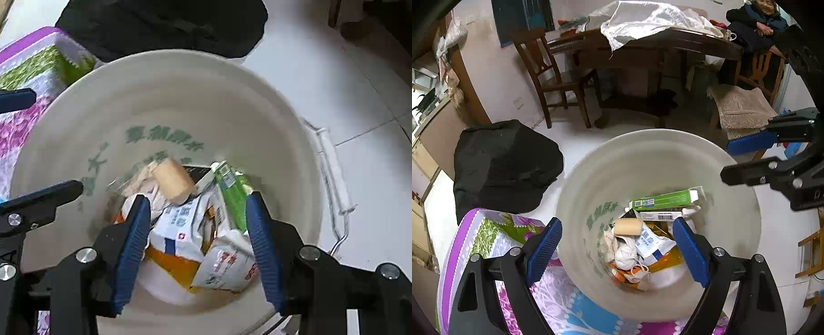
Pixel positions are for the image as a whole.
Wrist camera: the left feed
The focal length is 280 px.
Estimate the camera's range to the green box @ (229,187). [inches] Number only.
12.3

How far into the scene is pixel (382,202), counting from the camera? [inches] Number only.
27.1

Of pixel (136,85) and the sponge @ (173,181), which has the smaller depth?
pixel (136,85)

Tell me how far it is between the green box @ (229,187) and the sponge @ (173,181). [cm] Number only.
6.5

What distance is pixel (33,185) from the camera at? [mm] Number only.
212

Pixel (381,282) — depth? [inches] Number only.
2.6

